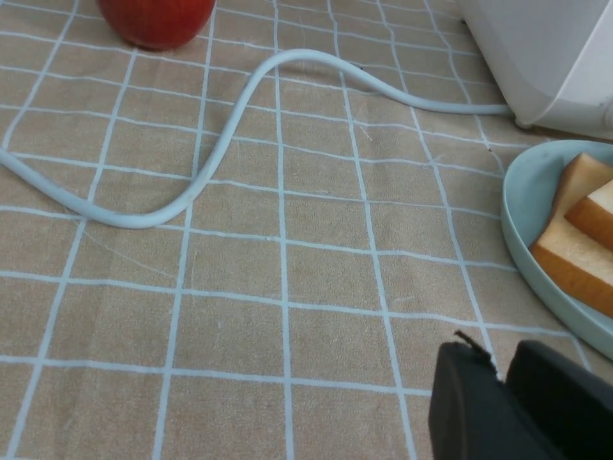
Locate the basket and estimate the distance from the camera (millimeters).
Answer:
I can't find the basket in this picture.
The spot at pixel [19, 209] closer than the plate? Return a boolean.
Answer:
true
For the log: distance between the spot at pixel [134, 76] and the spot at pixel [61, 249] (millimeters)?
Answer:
roughly 146 mm
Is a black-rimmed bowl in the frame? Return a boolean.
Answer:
false
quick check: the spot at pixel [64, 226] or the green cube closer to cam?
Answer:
This image doesn't seem to have a green cube in it.
